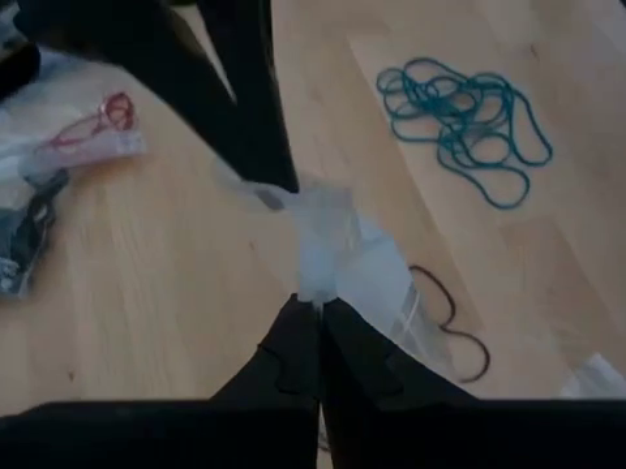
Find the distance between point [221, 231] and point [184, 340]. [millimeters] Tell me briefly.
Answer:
93 millimetres
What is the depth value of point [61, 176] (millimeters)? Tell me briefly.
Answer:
About 361 millimetres from the camera.
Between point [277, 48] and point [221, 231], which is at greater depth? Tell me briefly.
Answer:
Point [277, 48] sits farther back.
